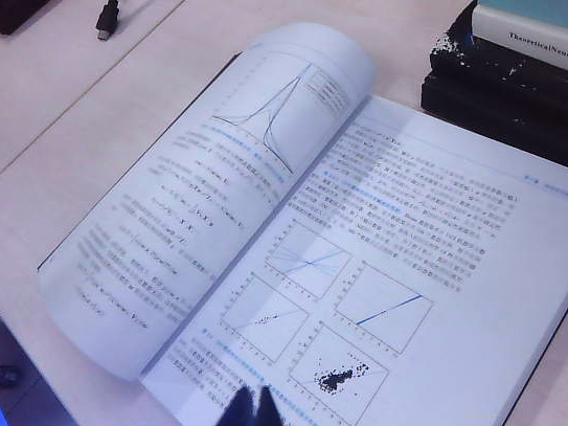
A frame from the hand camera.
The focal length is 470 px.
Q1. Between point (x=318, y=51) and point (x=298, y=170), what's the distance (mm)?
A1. Roughly 83 mm in a straight line.

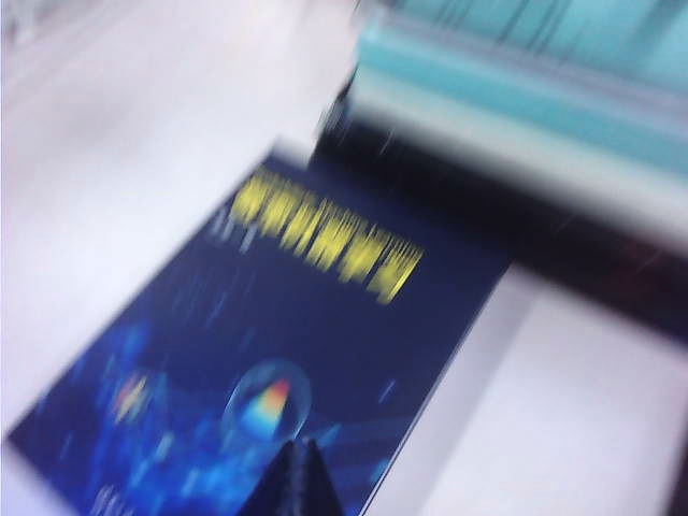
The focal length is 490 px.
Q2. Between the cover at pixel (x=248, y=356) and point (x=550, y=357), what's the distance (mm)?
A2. Roughly 183 mm in a straight line.

